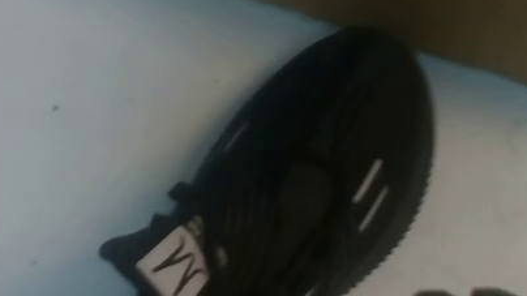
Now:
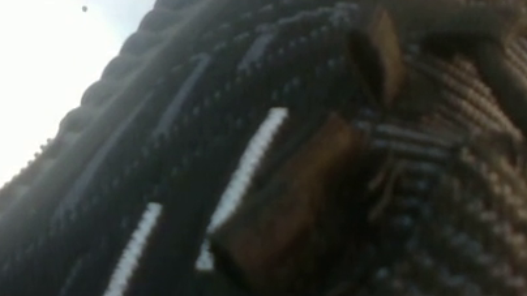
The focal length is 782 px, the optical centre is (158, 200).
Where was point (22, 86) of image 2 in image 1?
out of view
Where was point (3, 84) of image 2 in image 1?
out of view
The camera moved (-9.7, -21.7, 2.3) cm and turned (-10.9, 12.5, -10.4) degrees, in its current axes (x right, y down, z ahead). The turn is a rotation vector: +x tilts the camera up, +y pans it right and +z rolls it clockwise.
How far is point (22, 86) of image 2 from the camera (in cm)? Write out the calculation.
Same point in image 1: out of view, so can't triangulate
Estimated depth ≈ 42.4 cm
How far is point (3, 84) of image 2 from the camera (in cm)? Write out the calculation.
Same point in image 1: out of view, so can't triangulate
Estimated depth ≈ 42.5 cm
